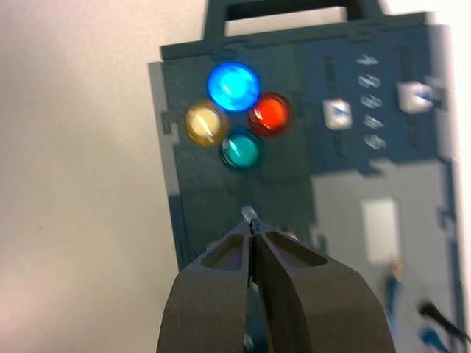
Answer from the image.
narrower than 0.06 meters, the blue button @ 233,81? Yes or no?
yes

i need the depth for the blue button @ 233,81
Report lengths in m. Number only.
0.221

